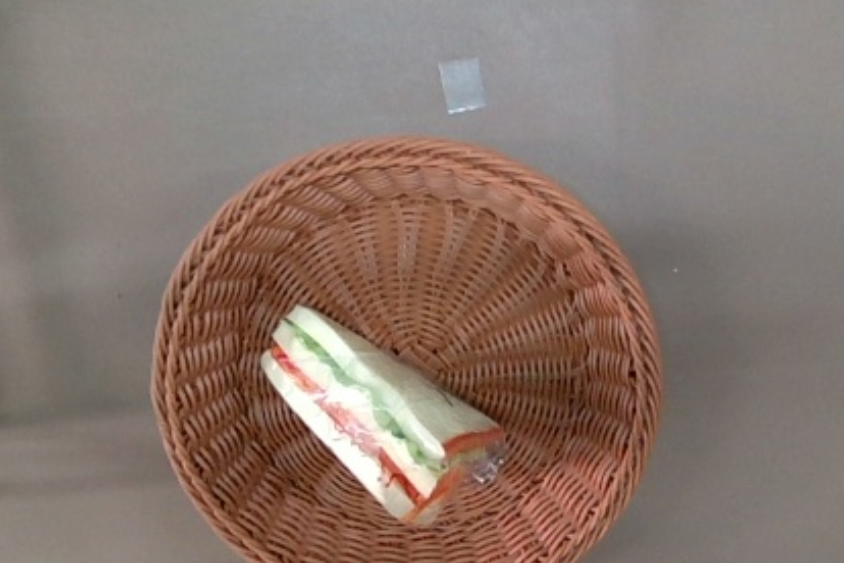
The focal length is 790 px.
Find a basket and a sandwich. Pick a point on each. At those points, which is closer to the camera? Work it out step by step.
Basket: at (253, 280), depth ≈ 48.7 cm
Sandwich: at (384, 437), depth ≈ 41.6 cm
Compare the depths: 41.6 < 48.7
Closer: sandwich
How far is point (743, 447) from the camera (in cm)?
53.4
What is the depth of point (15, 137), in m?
0.483
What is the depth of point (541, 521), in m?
0.506
